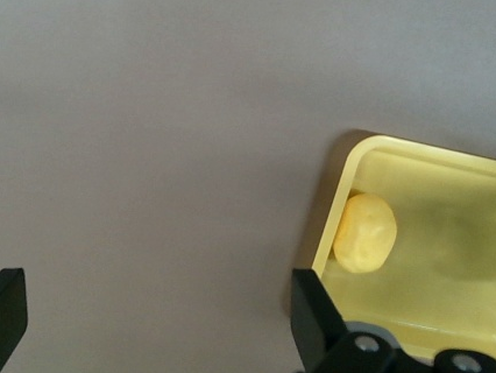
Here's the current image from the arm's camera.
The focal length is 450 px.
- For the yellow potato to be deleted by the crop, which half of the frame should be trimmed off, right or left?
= right
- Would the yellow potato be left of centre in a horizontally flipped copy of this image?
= yes
